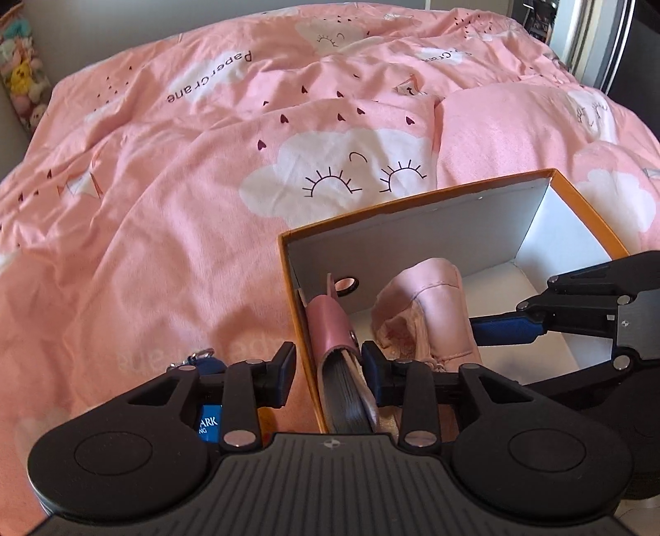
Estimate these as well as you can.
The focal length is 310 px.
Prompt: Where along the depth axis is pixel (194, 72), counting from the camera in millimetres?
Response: 436 millimetres

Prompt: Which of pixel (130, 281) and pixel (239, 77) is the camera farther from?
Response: pixel (239, 77)

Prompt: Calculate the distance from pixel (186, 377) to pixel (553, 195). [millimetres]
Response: 262 millimetres

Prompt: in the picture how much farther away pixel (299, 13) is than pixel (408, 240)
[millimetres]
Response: 478 millimetres

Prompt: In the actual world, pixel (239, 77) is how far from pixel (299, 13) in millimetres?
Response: 529 millimetres

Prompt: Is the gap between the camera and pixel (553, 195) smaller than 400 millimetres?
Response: yes

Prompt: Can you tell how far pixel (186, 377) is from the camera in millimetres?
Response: 86 millimetres

